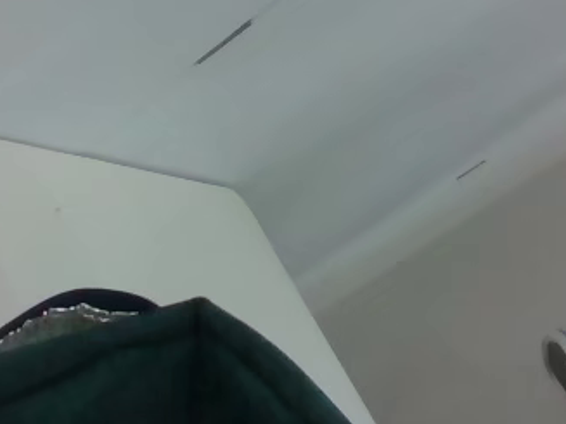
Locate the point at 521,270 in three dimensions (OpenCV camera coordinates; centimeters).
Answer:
(32.7, 8.1, 147.3)

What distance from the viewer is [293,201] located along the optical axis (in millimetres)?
1021

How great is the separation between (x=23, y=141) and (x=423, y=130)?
0.494 m

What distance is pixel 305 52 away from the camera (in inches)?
27.88

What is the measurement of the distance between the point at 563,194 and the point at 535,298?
0.146m

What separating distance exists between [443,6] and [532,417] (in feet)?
2.875

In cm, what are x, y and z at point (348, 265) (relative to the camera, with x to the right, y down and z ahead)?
(8.5, 7.0, 137.7)

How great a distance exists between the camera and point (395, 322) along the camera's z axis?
1.515 m

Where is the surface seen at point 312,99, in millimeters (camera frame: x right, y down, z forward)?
(22, -85, 797)

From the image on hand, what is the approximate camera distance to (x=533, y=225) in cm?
146.5

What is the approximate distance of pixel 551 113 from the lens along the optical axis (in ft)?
3.950

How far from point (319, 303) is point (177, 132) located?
2.607ft

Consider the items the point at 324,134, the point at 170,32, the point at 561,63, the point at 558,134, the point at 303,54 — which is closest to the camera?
the point at 170,32

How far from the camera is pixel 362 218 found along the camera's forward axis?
3.981ft

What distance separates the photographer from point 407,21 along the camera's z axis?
29.49 inches

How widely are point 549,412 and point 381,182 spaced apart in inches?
21.40

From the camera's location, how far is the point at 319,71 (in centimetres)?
75.4

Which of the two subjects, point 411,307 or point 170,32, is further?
point 411,307

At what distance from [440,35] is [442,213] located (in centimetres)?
58.8

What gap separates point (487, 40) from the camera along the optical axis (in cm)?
87.5

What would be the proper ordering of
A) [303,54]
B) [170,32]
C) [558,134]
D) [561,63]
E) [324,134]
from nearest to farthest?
[170,32] → [303,54] → [324,134] → [561,63] → [558,134]

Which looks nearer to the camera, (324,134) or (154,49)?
(154,49)

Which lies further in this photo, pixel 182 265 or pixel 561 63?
pixel 561 63
